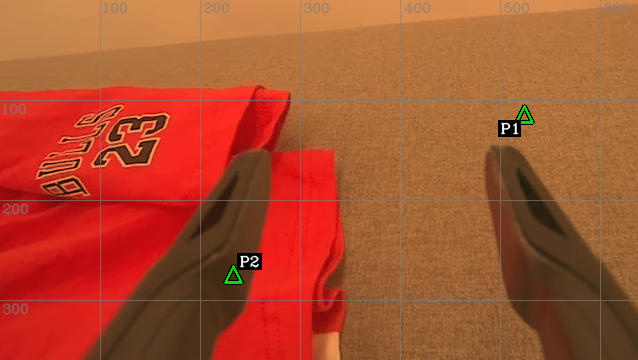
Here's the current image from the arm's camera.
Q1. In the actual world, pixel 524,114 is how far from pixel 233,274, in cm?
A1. About 23.3 centimeters.

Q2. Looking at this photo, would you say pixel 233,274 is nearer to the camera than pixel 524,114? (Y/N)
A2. Y.

